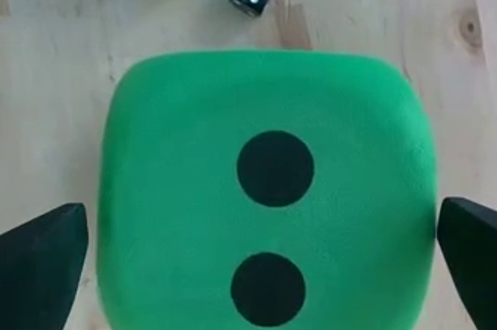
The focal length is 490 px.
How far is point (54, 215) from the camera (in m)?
0.097
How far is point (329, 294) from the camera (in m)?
0.109
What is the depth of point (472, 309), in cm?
9.7
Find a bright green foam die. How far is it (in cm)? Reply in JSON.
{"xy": [265, 227], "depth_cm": 10.8}
